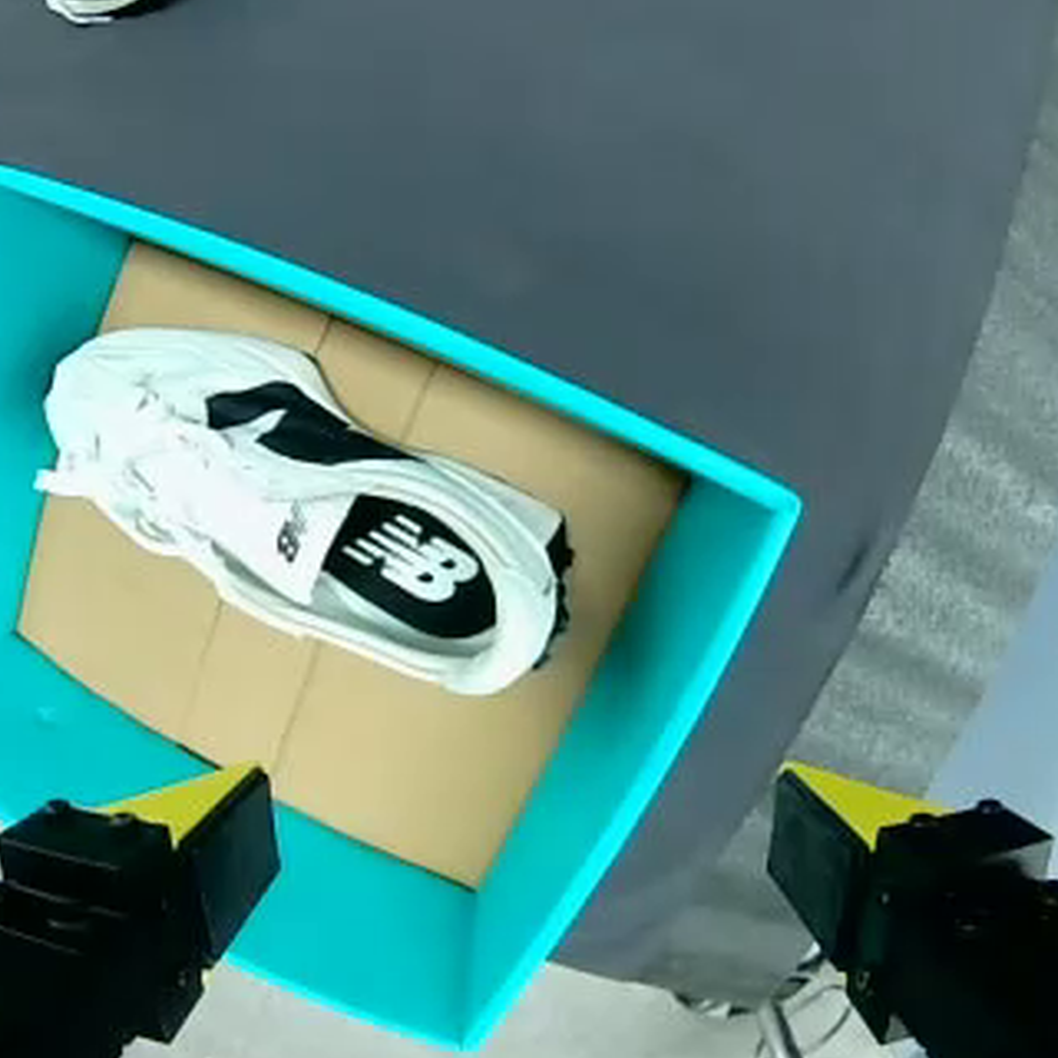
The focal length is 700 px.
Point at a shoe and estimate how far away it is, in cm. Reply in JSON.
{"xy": [213, 444], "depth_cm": 26.7}
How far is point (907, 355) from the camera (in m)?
0.353
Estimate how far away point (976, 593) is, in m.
0.376
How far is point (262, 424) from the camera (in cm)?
28.7
